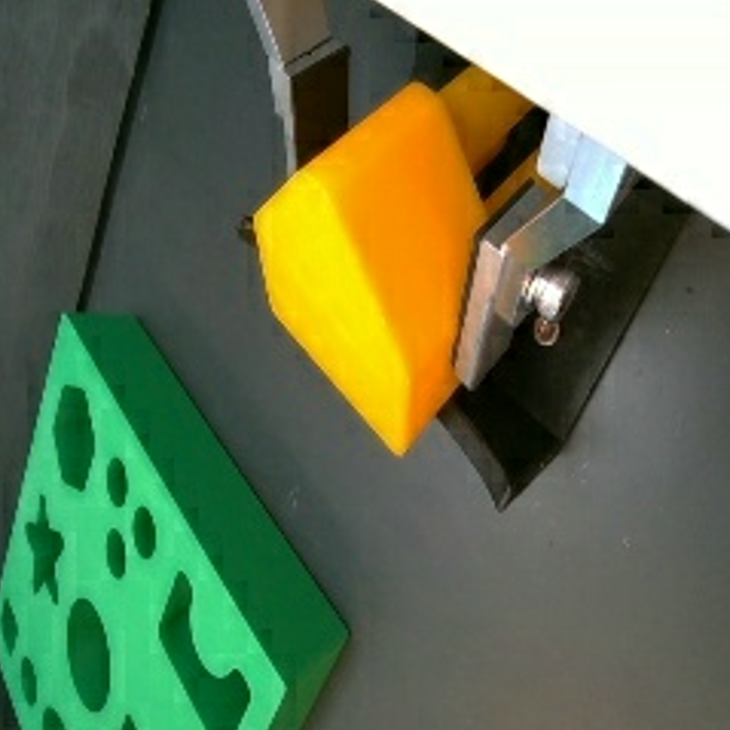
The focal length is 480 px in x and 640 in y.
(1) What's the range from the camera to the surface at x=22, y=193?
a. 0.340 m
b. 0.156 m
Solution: a.
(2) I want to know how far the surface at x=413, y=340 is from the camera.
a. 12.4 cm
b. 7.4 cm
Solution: a.
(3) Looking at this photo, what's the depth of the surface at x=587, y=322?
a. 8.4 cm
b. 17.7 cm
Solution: b.
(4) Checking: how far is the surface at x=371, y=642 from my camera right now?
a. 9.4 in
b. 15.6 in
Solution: a.
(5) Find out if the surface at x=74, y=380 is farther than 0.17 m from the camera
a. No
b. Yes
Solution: b.
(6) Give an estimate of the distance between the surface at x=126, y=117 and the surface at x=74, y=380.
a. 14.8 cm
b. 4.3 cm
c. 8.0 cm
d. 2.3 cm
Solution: a.
